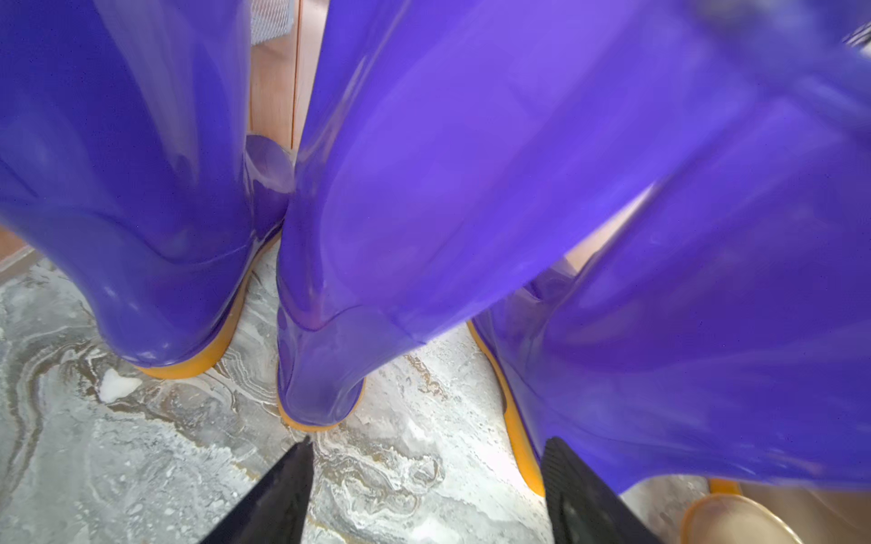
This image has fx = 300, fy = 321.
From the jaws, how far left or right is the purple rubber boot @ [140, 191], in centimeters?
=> 11.4 cm to the left, approximately.
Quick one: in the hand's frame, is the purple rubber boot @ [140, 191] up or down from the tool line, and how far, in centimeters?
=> Shift 6.2 cm up.
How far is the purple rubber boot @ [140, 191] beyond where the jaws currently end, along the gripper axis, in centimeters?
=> I'd say 6.0 cm.
